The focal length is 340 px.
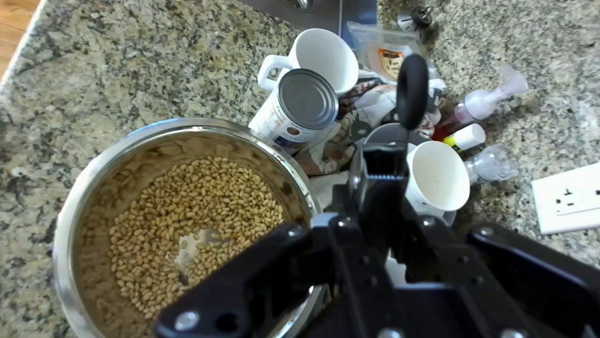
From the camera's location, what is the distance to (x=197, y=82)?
447 mm

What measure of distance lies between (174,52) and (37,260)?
0.920 feet

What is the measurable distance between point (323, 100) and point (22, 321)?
35.2 cm

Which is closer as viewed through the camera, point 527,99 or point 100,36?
point 100,36

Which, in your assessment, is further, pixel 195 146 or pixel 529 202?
pixel 529 202

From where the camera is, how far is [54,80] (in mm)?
374

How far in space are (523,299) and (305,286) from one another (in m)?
0.069

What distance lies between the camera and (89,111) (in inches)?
14.93

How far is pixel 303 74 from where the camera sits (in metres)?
0.386

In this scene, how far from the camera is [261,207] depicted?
406 millimetres

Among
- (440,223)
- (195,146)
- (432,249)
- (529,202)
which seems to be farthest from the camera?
(529,202)

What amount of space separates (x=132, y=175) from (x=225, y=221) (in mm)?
108

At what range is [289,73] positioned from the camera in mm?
378

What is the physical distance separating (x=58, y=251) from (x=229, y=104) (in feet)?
0.845

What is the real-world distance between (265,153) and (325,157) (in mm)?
107

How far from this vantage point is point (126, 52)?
0.419 m

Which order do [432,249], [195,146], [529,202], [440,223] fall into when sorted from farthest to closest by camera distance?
1. [529,202]
2. [195,146]
3. [440,223]
4. [432,249]

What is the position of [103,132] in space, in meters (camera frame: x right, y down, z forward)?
(-0.219, -0.041, 0.379)

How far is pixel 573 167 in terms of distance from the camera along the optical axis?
1.347 feet

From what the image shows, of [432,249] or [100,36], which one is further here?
[100,36]

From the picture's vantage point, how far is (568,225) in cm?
39.5

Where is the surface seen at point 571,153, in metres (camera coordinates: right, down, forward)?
(0.324, -0.019, 0.416)

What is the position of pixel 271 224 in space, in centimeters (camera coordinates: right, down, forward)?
(-3.7, 6.4, 40.4)
